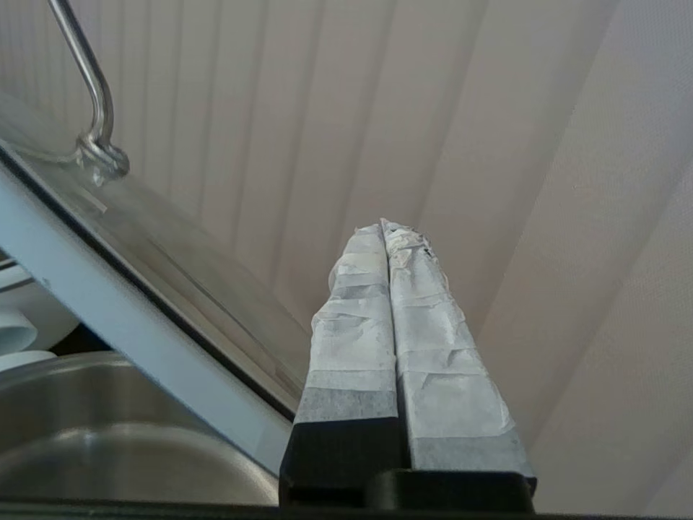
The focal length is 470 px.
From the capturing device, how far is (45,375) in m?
0.369

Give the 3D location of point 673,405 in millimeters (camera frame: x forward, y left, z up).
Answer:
(275, -197, -88)

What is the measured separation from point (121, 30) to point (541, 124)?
0.552 meters

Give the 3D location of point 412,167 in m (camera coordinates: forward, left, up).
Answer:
(0.358, -0.051, 0.072)

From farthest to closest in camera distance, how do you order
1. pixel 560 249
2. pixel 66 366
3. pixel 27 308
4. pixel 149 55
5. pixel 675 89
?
pixel 149 55 > pixel 27 308 > pixel 66 366 > pixel 560 249 > pixel 675 89

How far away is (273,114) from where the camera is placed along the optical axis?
1.453ft

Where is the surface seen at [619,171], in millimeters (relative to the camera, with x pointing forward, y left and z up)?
(271, -161, 52)

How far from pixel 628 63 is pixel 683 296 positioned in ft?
0.446

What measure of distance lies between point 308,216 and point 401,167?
4.43 inches

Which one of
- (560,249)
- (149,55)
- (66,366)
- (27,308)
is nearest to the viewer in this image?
(560,249)

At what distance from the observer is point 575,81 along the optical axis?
277 millimetres

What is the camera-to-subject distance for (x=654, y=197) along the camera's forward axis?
0.859ft

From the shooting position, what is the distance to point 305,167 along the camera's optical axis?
1.407 ft

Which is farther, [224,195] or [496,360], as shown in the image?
[224,195]

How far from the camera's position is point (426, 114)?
0.342m

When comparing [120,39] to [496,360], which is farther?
[120,39]

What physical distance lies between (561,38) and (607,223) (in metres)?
0.115

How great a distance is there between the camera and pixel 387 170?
0.373 meters

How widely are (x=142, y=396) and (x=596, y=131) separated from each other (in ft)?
1.338

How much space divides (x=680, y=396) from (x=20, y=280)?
0.556 metres

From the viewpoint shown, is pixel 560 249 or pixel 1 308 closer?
pixel 560 249

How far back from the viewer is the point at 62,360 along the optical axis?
0.378m

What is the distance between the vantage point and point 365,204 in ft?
1.287
